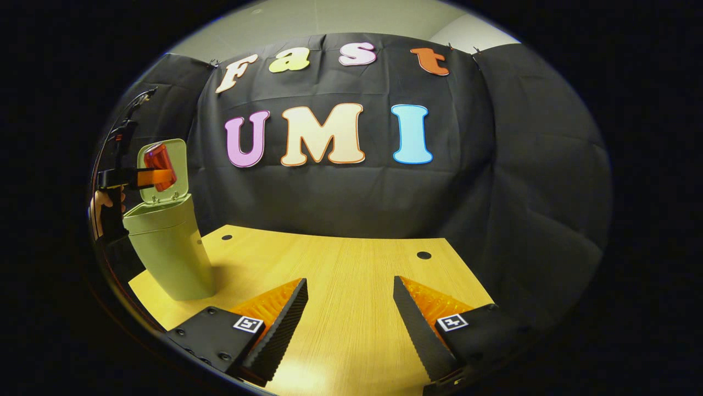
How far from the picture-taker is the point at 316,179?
67.1cm

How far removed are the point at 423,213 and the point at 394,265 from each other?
29.5 centimetres

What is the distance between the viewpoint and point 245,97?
0.59 m

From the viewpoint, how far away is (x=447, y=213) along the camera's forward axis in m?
0.66

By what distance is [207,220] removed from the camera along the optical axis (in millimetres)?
768

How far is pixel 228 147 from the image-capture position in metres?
0.66

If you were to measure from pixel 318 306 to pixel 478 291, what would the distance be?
39.8 cm

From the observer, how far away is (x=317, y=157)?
0.65 m

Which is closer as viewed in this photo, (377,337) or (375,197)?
(377,337)

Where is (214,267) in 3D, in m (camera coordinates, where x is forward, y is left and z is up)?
(0.425, 0.405, -0.181)

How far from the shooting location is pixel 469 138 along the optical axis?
1.816 feet

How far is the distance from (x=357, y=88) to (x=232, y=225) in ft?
2.98

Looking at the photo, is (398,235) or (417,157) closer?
(417,157)

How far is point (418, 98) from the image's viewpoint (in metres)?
0.55

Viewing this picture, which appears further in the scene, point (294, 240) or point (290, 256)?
point (294, 240)

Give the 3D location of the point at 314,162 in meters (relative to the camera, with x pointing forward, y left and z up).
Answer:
(0.654, 0.118, 0.227)

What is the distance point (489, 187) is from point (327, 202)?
0.70 m
